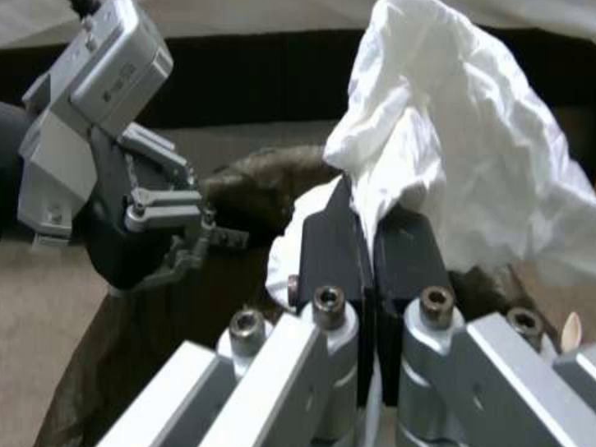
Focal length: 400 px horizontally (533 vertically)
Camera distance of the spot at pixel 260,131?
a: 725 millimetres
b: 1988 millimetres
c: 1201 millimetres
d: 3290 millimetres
a: 725 millimetres
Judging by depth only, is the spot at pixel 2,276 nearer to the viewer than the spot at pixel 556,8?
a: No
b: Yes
a: No
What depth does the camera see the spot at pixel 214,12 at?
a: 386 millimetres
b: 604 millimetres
b: 604 millimetres
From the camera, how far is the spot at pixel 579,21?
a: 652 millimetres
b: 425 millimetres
a: 652 millimetres
